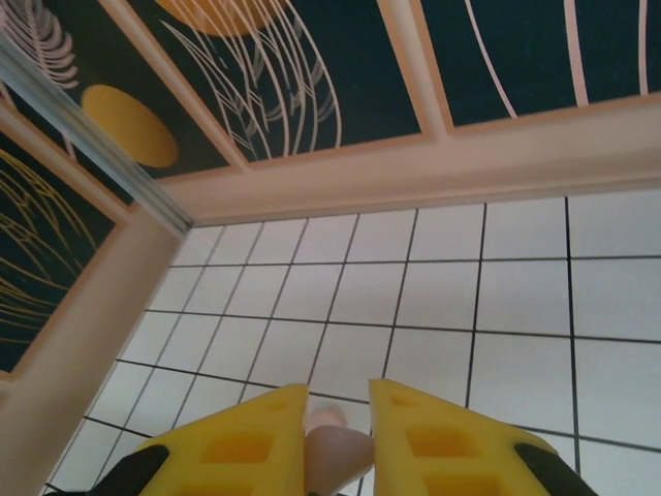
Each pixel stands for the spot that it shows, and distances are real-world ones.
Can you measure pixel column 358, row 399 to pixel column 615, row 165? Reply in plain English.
approx 16.9 in

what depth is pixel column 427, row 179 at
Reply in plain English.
Depth: 24.3 in.

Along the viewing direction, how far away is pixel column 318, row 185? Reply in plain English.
I'd estimate 27.7 in.

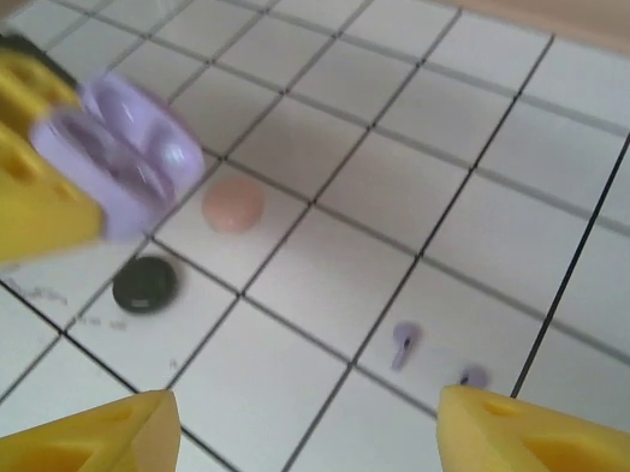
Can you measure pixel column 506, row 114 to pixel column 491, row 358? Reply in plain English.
approx 9.2 in

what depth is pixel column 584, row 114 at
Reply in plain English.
Depth: 17.1 in.

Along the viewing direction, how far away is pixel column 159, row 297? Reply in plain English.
I'd estimate 13.9 in.

